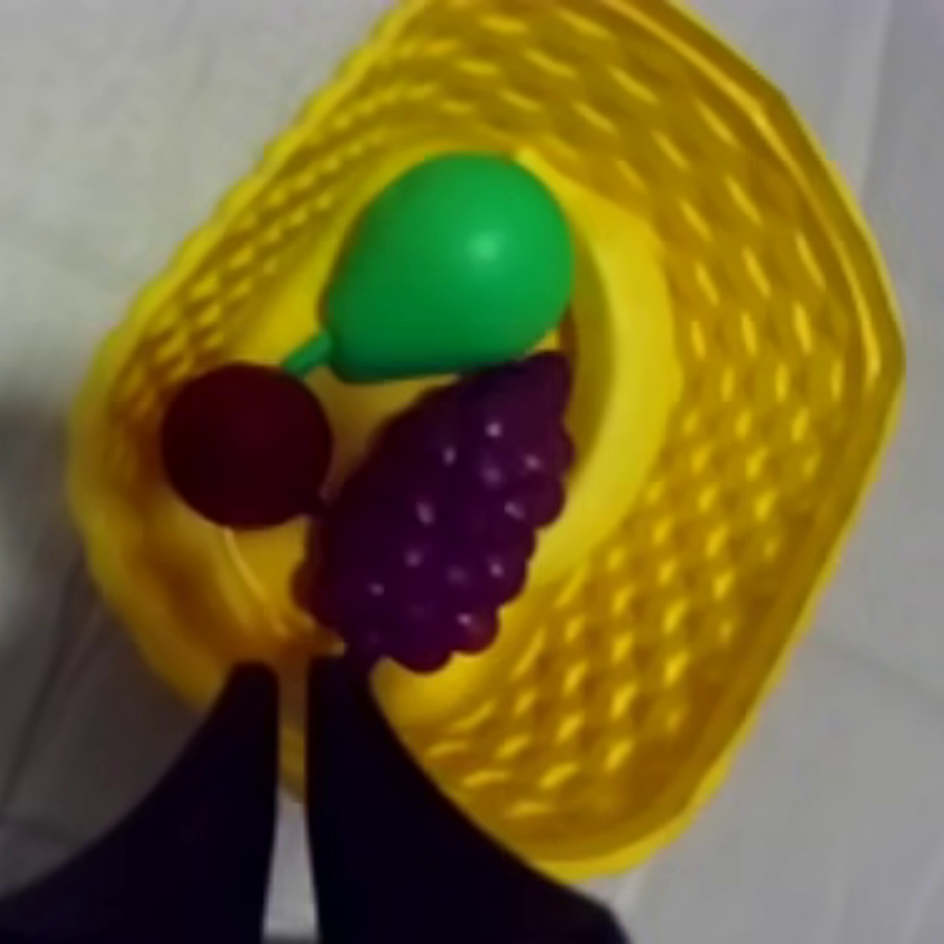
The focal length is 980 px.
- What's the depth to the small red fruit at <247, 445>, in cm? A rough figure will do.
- about 26 cm
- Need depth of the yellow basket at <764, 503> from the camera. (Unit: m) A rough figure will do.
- about 0.27 m
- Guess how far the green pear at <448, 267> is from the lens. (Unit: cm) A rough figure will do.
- about 26 cm
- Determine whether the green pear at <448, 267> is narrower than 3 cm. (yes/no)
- no
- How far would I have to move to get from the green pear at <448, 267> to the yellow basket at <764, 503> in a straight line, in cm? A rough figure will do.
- about 12 cm
